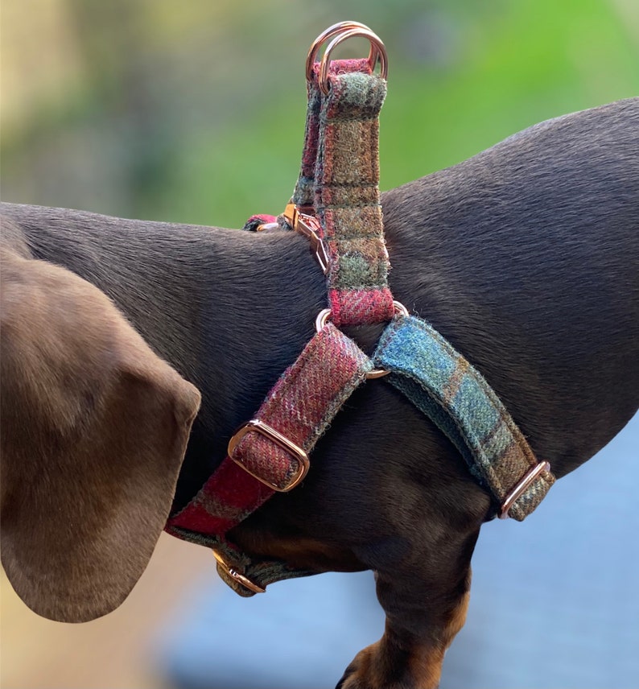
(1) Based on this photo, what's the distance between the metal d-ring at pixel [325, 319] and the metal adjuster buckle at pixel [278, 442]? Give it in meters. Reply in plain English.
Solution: The metal d-ring at pixel [325, 319] and the metal adjuster buckle at pixel [278, 442] are 0.044 meters apart.
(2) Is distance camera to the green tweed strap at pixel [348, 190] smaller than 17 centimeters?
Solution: No.
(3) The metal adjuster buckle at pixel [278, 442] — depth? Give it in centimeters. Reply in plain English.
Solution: The metal adjuster buckle at pixel [278, 442] appears at a camera distance of 40.3 centimeters.
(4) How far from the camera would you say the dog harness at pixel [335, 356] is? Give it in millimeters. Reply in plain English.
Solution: Seen from the camera, the dog harness at pixel [335, 356] lies at a depth of 401 millimeters.
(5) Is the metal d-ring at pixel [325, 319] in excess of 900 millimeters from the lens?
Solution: No.
